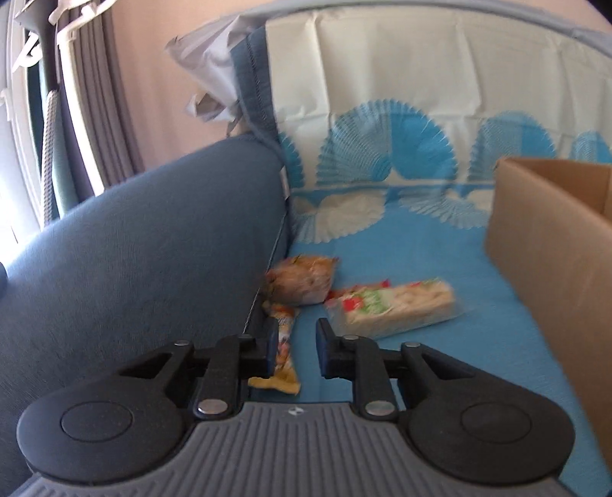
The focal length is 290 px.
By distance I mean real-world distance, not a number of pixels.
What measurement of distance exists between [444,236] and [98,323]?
41.6 cm

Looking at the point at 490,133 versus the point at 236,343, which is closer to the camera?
the point at 236,343

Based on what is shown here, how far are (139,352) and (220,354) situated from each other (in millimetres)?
60

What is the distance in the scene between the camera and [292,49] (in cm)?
43.6

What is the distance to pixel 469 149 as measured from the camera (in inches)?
17.68

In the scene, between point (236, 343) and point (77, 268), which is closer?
point (236, 343)

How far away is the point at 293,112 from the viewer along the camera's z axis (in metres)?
0.467

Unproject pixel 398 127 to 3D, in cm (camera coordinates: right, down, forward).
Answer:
(18.5, -23.7, 46.3)

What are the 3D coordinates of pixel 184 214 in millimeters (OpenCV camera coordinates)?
(-88, -32, 207)

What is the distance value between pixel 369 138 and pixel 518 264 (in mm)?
337

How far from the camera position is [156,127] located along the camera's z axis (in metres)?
0.705

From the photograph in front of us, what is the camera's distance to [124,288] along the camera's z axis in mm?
129

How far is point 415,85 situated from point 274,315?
0.479 meters

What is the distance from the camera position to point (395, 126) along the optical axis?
1.517 ft

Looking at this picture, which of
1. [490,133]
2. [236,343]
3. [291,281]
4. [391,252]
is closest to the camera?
[236,343]

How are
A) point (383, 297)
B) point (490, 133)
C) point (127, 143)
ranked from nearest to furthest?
1. point (383, 297)
2. point (490, 133)
3. point (127, 143)

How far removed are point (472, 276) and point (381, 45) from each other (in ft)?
1.457

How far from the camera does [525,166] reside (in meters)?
0.255

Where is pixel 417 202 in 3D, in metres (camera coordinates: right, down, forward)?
(0.222, -0.101, 0.491)

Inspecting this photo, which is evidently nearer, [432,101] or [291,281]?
[291,281]

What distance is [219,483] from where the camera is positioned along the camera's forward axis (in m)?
0.035

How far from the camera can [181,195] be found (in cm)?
22.5

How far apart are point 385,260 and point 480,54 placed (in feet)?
1.621
